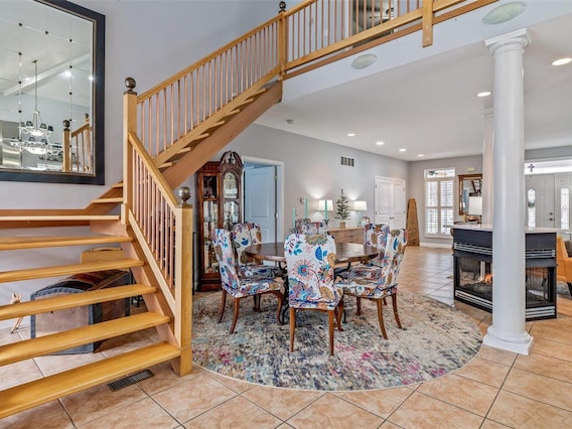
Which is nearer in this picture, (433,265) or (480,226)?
(480,226)

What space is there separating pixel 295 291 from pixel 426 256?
6266 millimetres

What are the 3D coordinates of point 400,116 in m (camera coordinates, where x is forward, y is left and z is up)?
(5.34, -1.88, 1.61)

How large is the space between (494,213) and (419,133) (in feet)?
13.4

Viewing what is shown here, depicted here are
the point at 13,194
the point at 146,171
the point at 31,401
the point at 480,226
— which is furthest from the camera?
the point at 480,226

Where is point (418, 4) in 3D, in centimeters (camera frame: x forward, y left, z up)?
(346, -141, 224)

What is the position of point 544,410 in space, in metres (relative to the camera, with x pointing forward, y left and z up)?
(1.95, -1.55, -1.17)

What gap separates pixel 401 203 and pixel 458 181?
5.49 ft

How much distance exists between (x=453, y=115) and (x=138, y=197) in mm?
4961

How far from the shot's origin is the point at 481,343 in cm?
290

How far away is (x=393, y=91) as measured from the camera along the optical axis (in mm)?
4183

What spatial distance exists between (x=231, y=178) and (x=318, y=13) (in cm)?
334

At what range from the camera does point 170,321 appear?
247cm

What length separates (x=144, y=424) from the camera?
1842mm

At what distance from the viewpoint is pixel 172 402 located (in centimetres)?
205

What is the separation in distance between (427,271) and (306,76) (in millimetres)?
4228

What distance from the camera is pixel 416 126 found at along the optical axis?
6.01 m

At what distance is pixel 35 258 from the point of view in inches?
135

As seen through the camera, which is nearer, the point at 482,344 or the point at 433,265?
the point at 482,344

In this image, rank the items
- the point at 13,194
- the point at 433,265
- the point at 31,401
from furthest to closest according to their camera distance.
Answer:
the point at 433,265, the point at 13,194, the point at 31,401

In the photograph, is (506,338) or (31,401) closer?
(31,401)

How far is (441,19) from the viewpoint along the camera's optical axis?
10.4ft

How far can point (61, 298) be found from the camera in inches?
89.7
